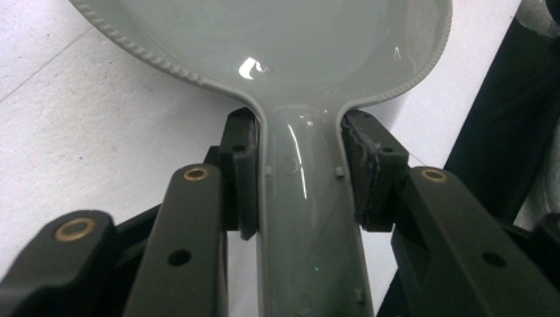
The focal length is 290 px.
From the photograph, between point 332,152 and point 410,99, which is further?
point 410,99

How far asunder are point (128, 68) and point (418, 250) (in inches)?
5.79

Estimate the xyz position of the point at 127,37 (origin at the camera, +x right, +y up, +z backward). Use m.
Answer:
(-0.050, 0.039, -0.093)

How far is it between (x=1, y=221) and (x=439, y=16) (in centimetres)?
21.9

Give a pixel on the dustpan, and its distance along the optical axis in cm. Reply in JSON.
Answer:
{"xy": [284, 40], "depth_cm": 13.4}

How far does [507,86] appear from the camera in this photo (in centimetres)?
32.1

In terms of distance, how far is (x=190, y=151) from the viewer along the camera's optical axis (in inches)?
5.47

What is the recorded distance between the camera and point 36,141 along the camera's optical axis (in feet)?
0.411

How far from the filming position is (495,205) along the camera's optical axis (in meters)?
0.263

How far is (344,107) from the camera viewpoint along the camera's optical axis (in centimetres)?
10.6

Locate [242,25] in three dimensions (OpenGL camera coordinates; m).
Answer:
(-0.017, 0.061, -0.132)

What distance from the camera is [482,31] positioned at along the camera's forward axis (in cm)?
20.3

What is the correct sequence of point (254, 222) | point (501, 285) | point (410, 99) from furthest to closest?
1. point (410, 99)
2. point (254, 222)
3. point (501, 285)

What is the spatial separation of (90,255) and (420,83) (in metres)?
0.189

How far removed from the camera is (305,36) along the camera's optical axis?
13.7cm

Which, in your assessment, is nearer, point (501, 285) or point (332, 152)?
point (501, 285)

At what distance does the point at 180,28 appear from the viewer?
12.0cm

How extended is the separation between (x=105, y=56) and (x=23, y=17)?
4.0 centimetres
